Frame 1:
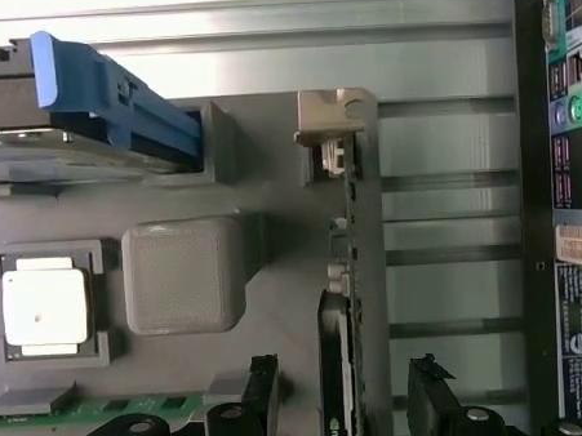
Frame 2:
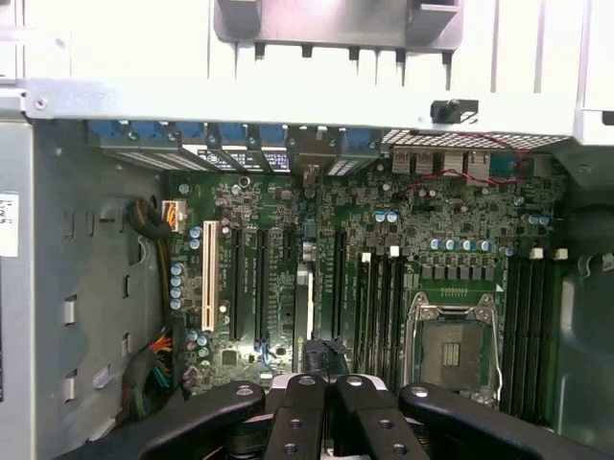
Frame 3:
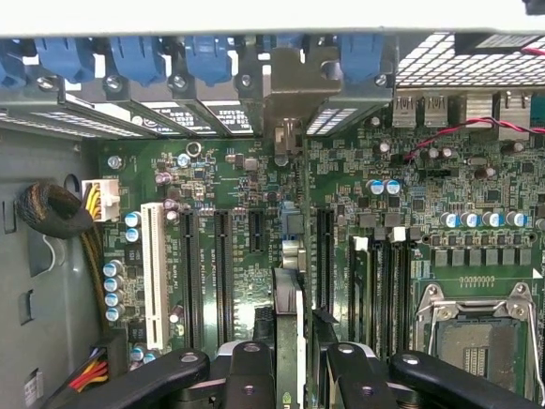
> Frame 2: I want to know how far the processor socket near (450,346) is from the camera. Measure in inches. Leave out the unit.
12.1
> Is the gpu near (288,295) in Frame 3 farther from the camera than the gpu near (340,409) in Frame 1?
no
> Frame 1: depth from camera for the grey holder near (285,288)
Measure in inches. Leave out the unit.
10.6
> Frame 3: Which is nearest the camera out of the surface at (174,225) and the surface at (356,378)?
surface at (356,378)
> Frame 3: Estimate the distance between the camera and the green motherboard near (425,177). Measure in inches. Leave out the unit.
8.7
